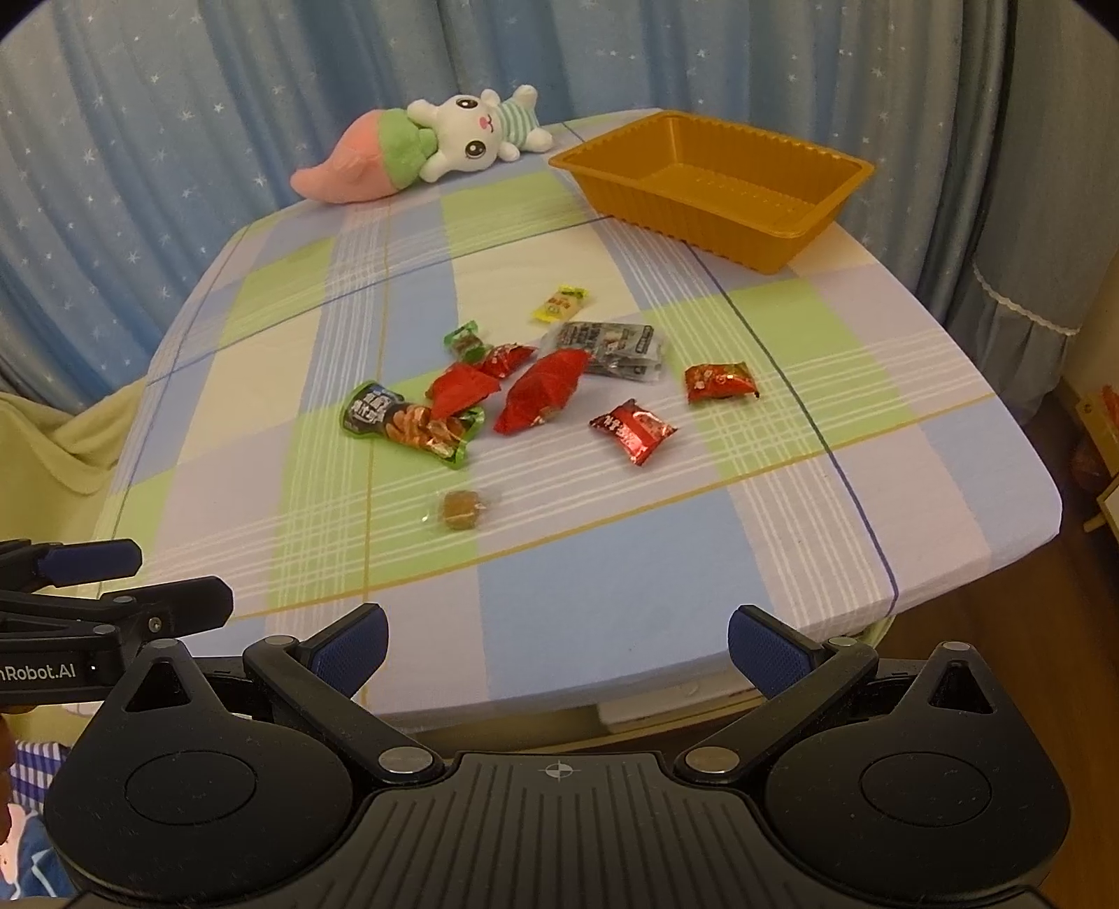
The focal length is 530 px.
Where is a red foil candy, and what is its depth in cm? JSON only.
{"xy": [542, 392], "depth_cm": 31.6}
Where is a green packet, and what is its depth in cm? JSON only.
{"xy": [375, 408], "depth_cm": 35.8}
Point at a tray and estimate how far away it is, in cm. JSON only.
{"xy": [743, 194], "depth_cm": 48.6}
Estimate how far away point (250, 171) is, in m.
0.711
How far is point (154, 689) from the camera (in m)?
0.064
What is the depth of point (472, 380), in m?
0.336
